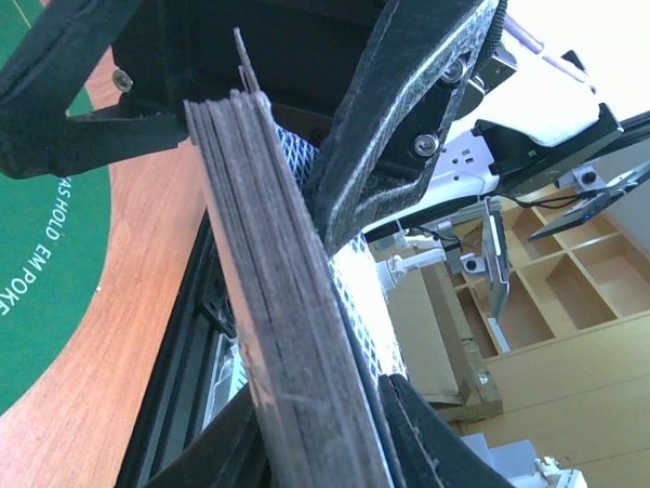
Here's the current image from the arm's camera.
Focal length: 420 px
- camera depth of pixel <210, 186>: 0.2 ft.
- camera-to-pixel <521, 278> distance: 12.8 ft.
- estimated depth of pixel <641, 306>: 11.1 ft.
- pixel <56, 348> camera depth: 0.9 ft.
